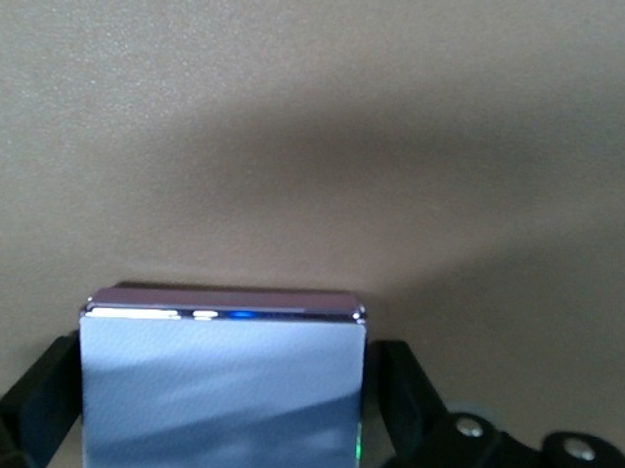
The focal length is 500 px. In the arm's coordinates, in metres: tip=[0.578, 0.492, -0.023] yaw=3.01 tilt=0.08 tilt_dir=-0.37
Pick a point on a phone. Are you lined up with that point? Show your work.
Phone: at (218, 384)
Where the gripper would land: (236, 352)
Offset right in the picture ≈ 0.001 m
Offset up in the picture ≈ 0.008 m (as if seen from straight overhead; perspective puts the point's pixel below the landing spot)
Picture right, in the arm's axes = (cos(yaw), sin(yaw)) = (cos(3.01), sin(3.01)) = (-0.991, 0.131)
Picture up, in the arm's axes = (-sin(yaw), cos(yaw)) = (-0.131, -0.991)
Move = offset right * picture right + offset up * picture up = 0.001 * (-0.991, 0.131) + 0.008 * (-0.131, -0.991) = (-0.002, -0.008) m
New position = tip + move = (0.578, 0.492) + (-0.002, -0.008) = (0.576, 0.484) m
Distance to move = sqrt((-0.002)^2 + (-0.008)^2) = 0.008 m
Lined up (within 0.02 m)? 0.008 < 0.02, so yes
